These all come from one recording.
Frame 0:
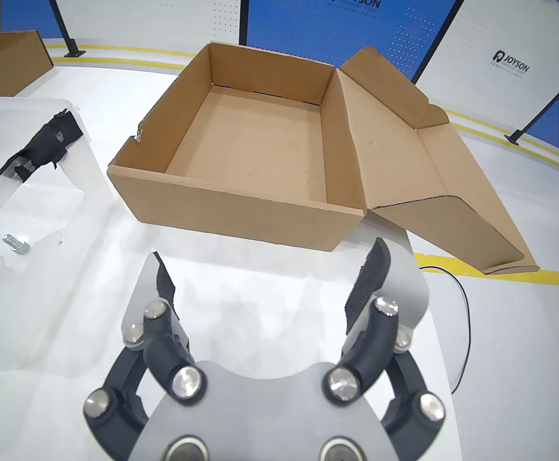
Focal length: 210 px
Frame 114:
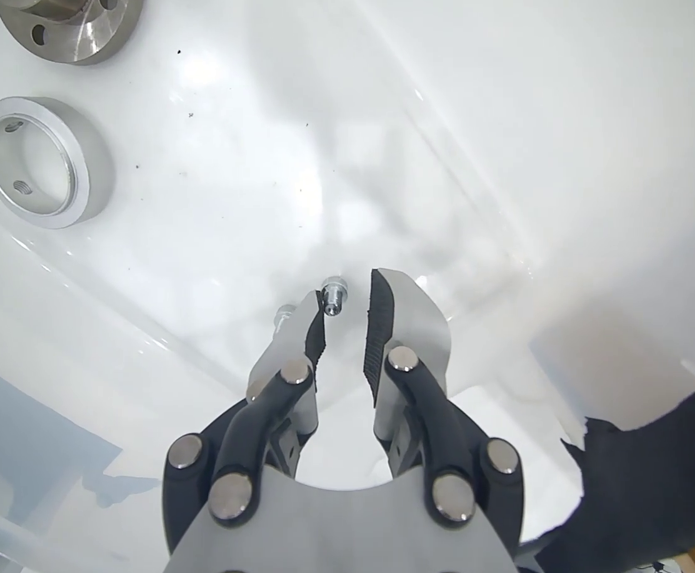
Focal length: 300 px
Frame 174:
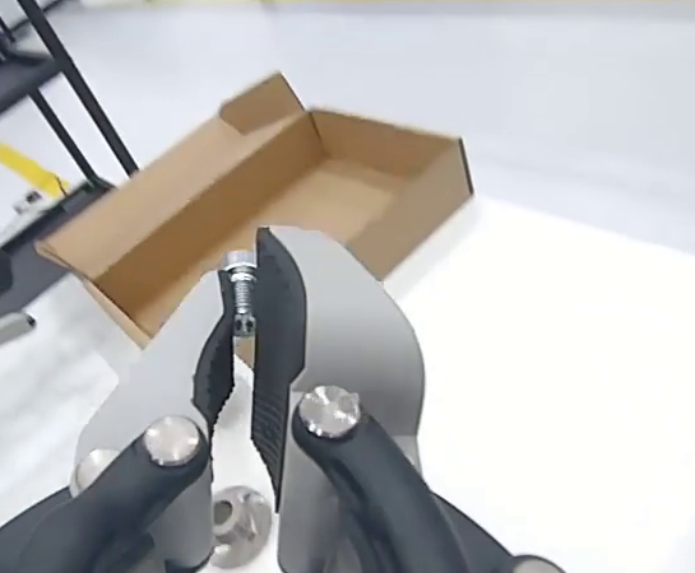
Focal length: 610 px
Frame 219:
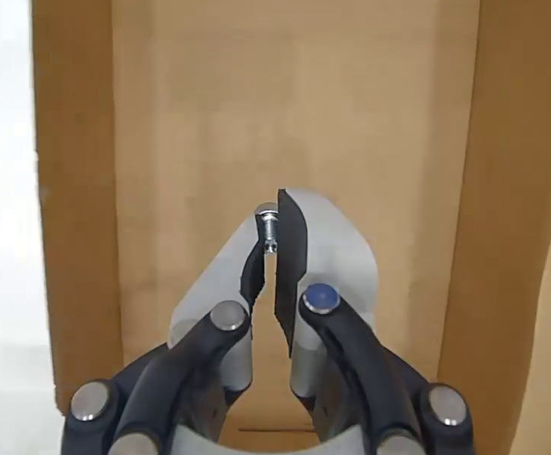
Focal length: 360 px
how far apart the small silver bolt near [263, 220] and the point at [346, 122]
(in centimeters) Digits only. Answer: 11.1
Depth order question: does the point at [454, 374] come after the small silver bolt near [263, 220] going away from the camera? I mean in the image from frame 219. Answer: yes
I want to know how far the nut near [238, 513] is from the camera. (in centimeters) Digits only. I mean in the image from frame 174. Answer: 41.2
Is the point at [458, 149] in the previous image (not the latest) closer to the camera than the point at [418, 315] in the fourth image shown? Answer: no
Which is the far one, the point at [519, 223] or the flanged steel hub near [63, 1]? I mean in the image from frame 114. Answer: point at [519, 223]
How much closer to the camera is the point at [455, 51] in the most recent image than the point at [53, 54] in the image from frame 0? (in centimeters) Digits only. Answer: 122.3
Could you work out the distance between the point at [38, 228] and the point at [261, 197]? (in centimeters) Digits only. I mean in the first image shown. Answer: 22.6
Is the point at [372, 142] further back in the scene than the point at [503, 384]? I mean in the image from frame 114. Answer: no
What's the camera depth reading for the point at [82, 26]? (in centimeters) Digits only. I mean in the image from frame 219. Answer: 16.5
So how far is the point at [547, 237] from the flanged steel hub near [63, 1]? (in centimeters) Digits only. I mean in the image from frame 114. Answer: 21.0
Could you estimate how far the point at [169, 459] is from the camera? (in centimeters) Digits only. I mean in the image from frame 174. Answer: 8.0
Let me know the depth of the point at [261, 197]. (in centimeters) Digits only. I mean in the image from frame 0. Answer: 16.7
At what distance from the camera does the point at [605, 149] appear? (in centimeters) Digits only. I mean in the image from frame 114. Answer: 12.2
